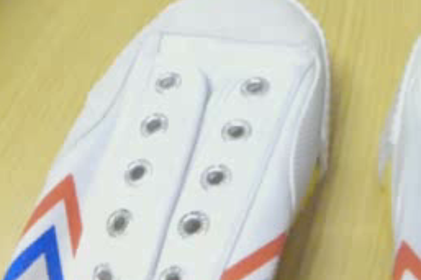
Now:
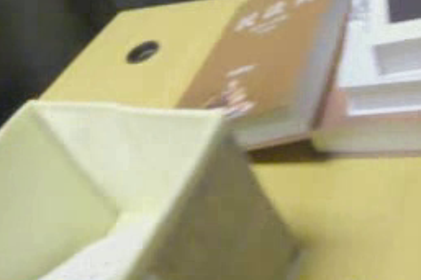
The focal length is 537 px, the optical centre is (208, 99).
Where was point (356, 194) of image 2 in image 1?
out of view
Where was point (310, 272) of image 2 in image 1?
out of view
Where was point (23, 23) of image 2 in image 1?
out of view
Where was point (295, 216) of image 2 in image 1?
out of view
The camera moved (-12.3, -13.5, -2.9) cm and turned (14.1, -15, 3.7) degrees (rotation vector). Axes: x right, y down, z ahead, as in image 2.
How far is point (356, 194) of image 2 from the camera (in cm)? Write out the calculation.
Match in image 1: out of view, so can't triangulate
Depth ~ 41.6 cm
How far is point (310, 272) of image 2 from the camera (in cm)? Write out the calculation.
Match in image 1: out of view, so can't triangulate
Depth ~ 37.5 cm
